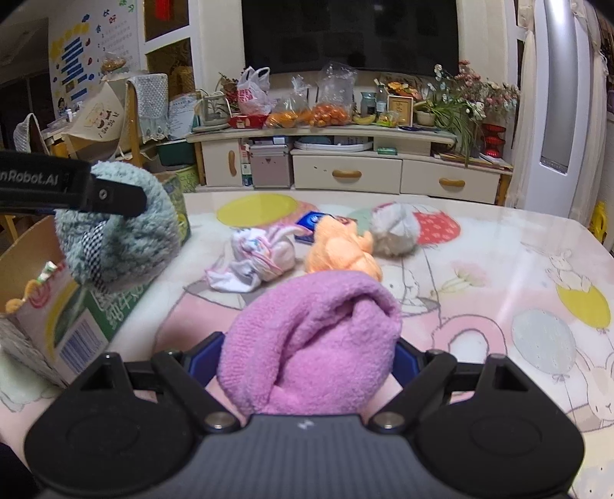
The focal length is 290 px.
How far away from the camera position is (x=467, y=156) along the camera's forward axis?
105.0 cm

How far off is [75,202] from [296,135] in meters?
1.320

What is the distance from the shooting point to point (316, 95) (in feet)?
3.774

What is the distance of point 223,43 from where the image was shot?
45.07 inches

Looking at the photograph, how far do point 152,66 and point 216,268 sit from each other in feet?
5.947

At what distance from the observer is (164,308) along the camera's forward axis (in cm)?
26.3

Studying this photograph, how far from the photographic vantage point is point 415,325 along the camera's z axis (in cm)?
23.6

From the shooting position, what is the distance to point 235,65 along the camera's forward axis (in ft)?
4.003

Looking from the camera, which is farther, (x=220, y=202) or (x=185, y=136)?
(x=185, y=136)

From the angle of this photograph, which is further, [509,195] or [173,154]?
[173,154]

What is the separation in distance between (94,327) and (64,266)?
0.068 metres

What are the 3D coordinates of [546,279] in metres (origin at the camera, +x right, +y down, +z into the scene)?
(0.298, 0.014, 0.262)

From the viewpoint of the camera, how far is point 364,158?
116.4 cm

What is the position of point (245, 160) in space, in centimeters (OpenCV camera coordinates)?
(-29.9, -52.2, 128.5)

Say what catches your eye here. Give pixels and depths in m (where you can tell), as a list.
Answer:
- table (499,253): 0.313 m
- pink towel roll (311,342)

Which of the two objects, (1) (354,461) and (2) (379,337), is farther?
(2) (379,337)

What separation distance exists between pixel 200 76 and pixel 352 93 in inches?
35.22

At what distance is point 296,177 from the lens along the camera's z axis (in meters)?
1.269
